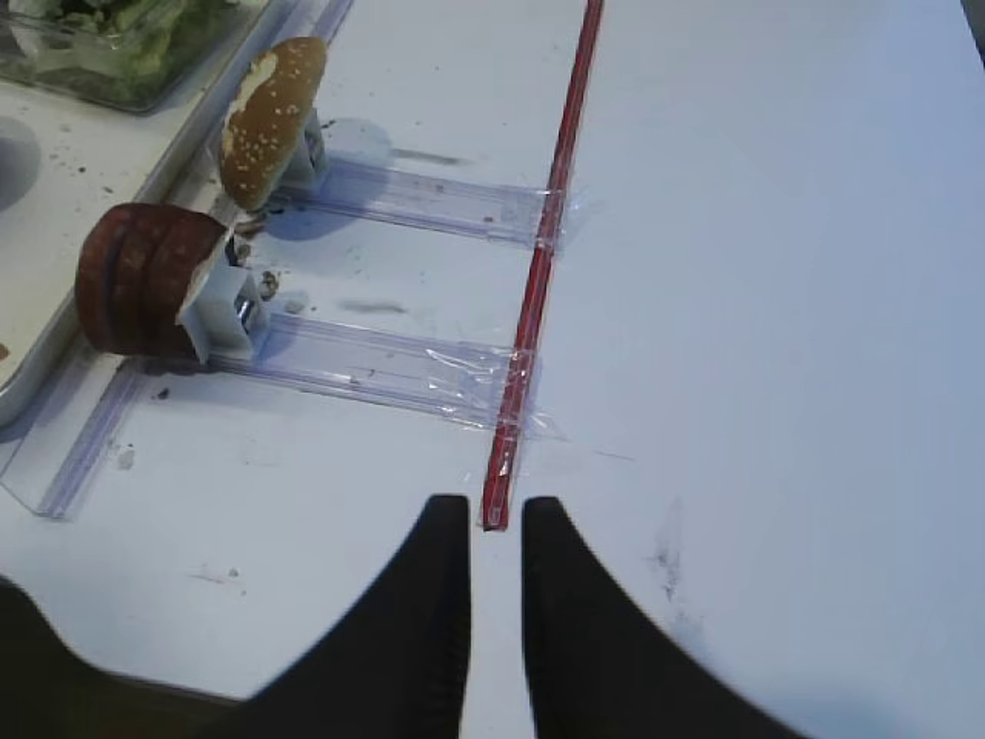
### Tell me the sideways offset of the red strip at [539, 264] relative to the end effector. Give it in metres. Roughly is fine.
About 0.02 m right, I think.

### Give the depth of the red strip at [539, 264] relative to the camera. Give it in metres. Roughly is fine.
Approximately 0.38 m.

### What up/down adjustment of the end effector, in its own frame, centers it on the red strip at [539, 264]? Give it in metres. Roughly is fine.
It's 0.03 m down.

